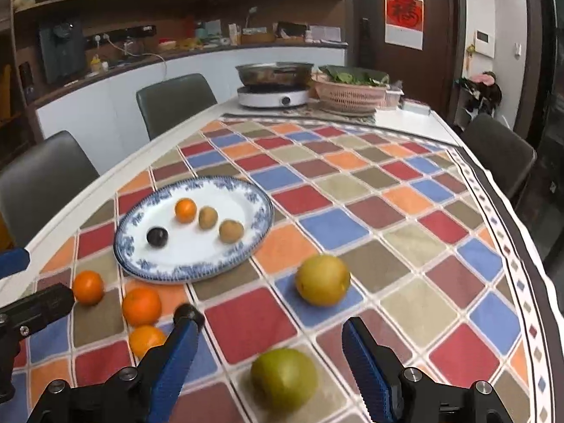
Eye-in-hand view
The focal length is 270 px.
Operator: With columns numbered from the right edge, is the column shift that would bring the plate at pixel (137, 263) to the centre positive or negative?
Robot: Negative
Operator: Tearing strips off a print of this image starting at its top, which of the green pear at pixel (284, 378) or the yellow pear at pixel (323, 279) is torn away first?
Robot: The yellow pear
